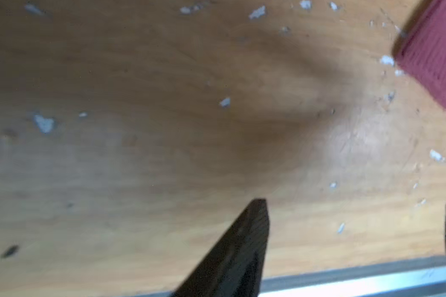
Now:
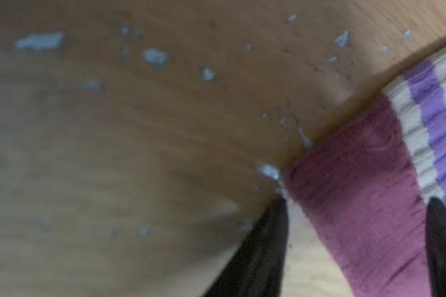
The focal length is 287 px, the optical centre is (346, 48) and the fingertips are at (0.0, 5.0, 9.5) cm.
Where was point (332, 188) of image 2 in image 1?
[429, 54]
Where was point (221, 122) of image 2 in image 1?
[350, 34]
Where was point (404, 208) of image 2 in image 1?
out of view
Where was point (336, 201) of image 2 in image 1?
[436, 63]
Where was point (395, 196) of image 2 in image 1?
out of view
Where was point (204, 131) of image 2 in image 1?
[342, 41]
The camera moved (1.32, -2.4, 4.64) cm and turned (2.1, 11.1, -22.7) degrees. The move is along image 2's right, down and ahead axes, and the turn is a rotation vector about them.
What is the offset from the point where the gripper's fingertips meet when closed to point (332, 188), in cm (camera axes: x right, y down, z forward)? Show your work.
In image 1: (429, 54)
Lens distortion: small, but non-square pixels can throw off triangulation
Estimated depth ~ 9.8 cm
Right of the camera ~ -0.5 cm
Down from the camera ~ 4.5 cm
From the fingertips = (right, down, depth) - fingertips = (-0.5, 4.5, 9.8) - (0.0, 5.0, 9.5) = (-0.5, -0.5, 0.3) cm
Would closing now pinch that exact spot? maybe
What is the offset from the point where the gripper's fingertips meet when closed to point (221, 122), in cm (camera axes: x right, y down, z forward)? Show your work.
In image 1: (350, 34)
Lens distortion: small
With the camera's turn undone = (350, 34) rotated by (-2.1, -11.1, 22.7) degrees = (298, 36)
Shift in y = 36 - 122 = -86 px
Pixels from centre = 36 - 48 = -12 px
Depth = (focal length * move down - pixels from centre * move ahead) / shift = (287 * (-2.4) - (-12) * 4.64) / (-86) = (-688.8 - (-55.68)) / (-86) = -633.12 / (-86) = 7.4 cm
Right of the camera = (x - centre x) * depth / focal length = (221 - 346) * 7.4 / 287 = -3.2 cm
Down from the camera = (y - centre y) * depth / focal length = (122 - 48) * 7.4 / 287 = 1.9 cm
From the fingertips = (right, down, depth) - fingertips = (-3.2, 1.9, 7.4) - (0.0, 5.0, 9.5) = (-3.2, -3.1, -2.1) cm
Would closing now pinch that exact spot? no
